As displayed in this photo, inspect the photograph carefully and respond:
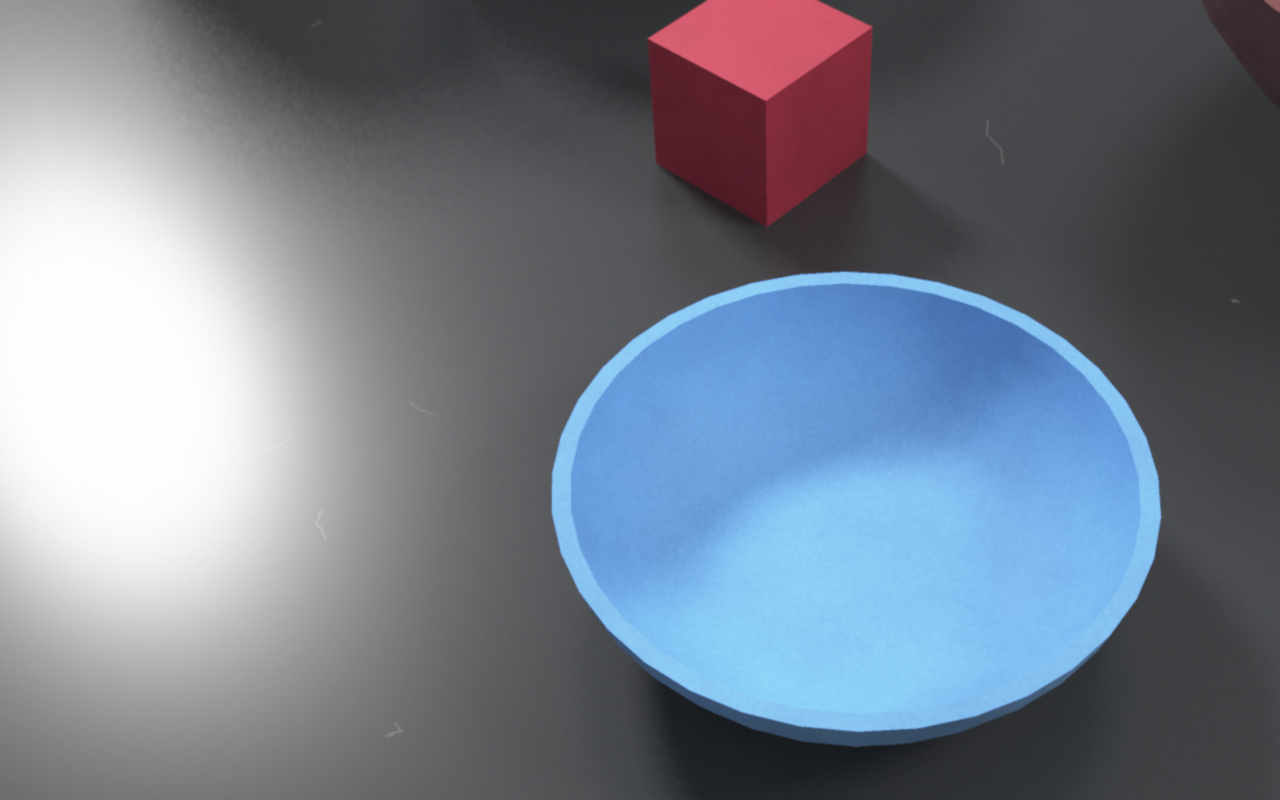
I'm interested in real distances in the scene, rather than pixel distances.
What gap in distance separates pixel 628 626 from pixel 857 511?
59 mm

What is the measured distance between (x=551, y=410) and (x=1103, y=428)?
101mm

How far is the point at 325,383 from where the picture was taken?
340 mm

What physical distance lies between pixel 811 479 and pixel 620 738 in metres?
0.060

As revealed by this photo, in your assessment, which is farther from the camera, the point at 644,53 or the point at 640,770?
the point at 644,53

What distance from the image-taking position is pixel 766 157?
0.351m

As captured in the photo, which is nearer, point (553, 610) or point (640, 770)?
point (640, 770)

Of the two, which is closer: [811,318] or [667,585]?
[667,585]

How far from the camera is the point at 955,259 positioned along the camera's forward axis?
35.4cm

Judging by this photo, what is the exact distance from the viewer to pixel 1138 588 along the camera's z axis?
0.264 meters

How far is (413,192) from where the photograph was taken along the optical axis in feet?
1.243

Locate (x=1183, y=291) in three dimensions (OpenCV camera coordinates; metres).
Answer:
(0.106, -0.021, 0.344)

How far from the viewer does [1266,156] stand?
37.1cm

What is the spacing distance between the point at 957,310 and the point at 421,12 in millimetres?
176

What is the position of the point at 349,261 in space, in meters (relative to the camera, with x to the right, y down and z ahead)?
(-0.060, -0.029, 0.364)

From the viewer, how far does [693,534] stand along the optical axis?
0.995 ft

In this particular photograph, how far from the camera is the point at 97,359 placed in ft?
1.144
